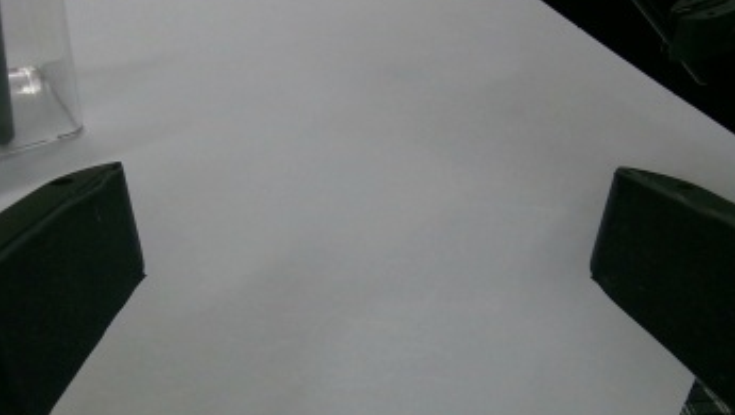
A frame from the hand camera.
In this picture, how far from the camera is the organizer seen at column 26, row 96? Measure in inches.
7.5
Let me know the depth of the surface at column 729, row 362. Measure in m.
0.068
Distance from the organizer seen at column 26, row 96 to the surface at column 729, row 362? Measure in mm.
243
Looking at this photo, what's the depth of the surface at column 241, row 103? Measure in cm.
28.2
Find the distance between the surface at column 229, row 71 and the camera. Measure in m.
0.297
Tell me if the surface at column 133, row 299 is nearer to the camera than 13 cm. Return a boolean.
false
